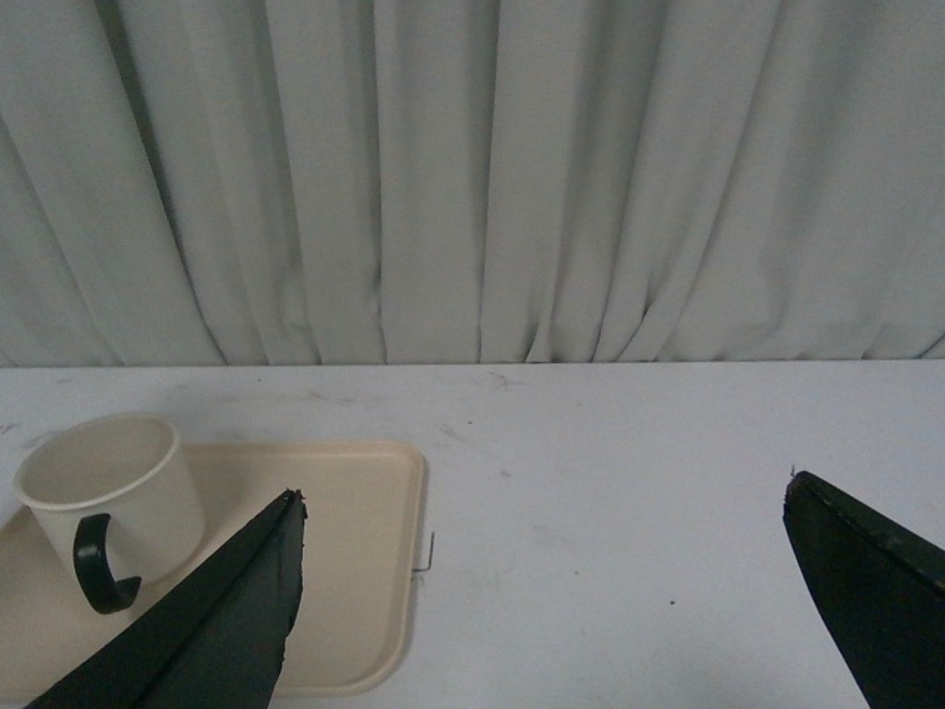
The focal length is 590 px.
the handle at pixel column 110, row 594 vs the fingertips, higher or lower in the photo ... lower
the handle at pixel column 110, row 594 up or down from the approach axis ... down
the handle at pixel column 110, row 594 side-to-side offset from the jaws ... left by 21.5 cm
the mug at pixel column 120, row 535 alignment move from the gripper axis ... left by 22.5 cm, then down by 20.1 cm
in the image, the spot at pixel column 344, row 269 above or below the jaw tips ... above
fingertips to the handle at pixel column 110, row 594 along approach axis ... 14.4 cm
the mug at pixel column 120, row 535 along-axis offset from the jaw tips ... 17.9 cm
